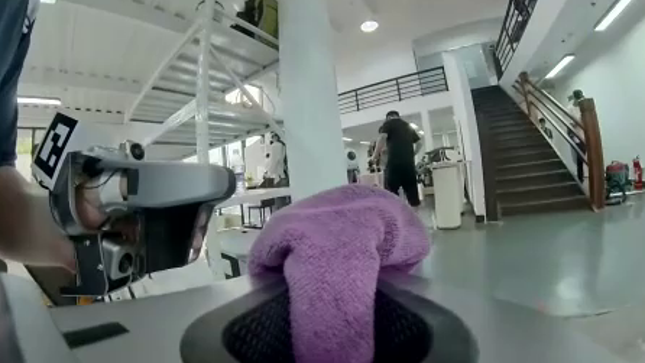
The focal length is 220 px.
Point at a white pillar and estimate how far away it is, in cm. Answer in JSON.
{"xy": [307, 51], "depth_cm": 107.0}
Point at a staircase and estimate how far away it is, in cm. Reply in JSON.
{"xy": [525, 178], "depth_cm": 242.6}
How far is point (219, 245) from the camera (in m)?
0.76
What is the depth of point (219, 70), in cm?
129.4
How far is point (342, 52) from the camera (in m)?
7.49
